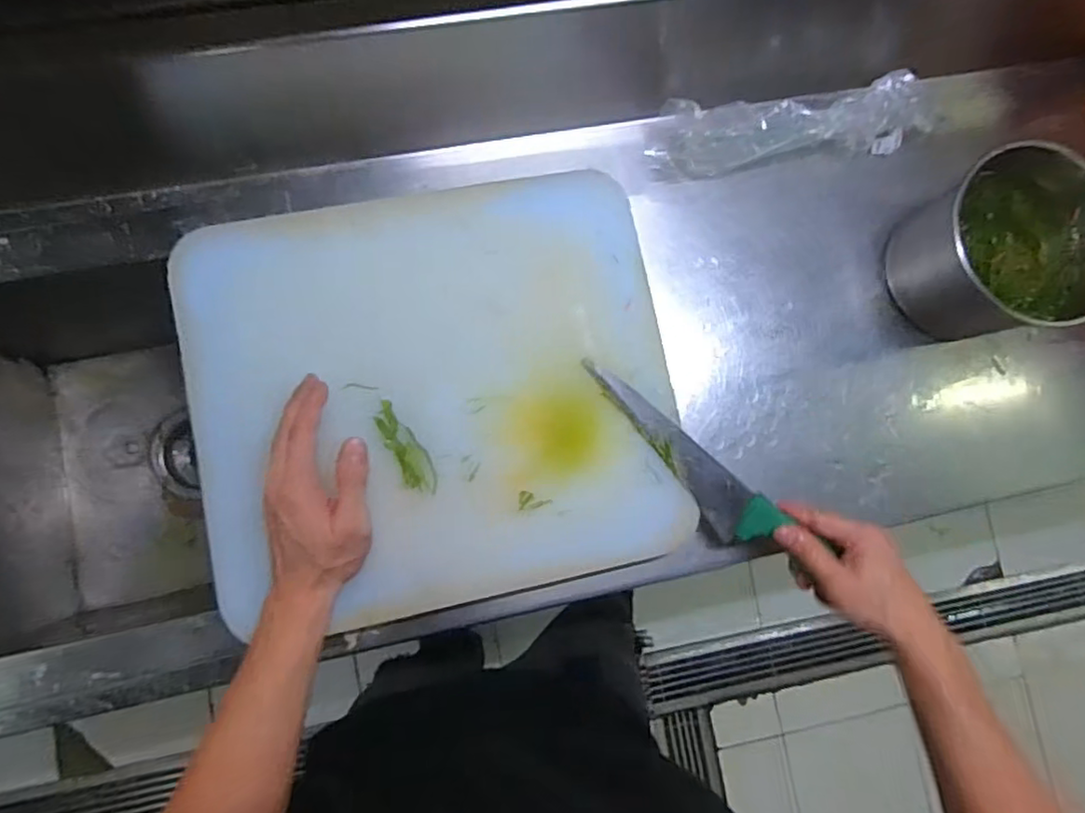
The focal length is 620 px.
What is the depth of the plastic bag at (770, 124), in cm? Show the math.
Endpoints: (645, 149), (928, 111)
Physical span ≈ 27.2 cm
Apparent span = √((928 - 645)² + (149 - 111)²) = 286 px
Distance = focal length · physical span / apparent span = 620 · 27.2 / 286 = 59.0 cm
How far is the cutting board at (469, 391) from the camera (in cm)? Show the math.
Endpoints: (193, 443), (667, 365)
Physical span ≈ 39.8 cm
Apparent span = √((667 - 193)² + (443 - 365)²) = 480 px
Distance = focal length · physical span / apparent span = 620 · 39.8 / 480 = 51.4 cm
